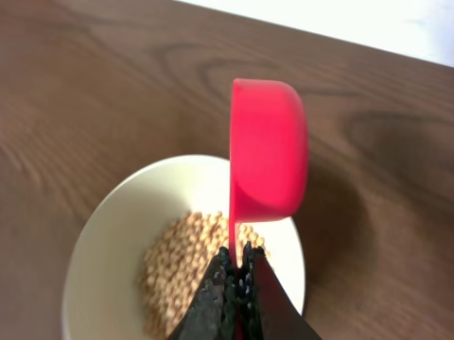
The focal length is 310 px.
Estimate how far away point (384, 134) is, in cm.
30.5
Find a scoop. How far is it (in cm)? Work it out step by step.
Location: (269, 144)
Edges: (230, 168), (306, 169)
Size in the image = √((306 − 230)² + (169 − 168)²) = 76 px
Physical size ≈ 2.5 cm
Depth = focal length × physical size / size in the image = 310 × 2.5 / 76 = 10.2 cm
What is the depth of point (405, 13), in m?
0.295
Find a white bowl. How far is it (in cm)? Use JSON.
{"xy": [181, 184], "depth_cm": 25.0}
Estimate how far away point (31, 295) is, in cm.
33.7
